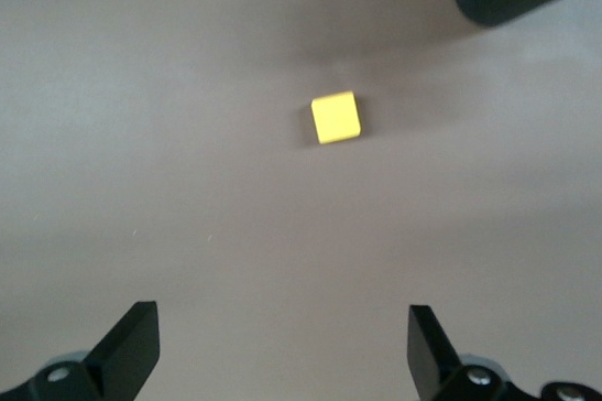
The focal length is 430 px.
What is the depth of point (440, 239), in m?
0.56
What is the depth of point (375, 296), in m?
0.57
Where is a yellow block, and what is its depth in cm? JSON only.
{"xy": [336, 115], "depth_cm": 49.9}
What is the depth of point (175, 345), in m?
0.58
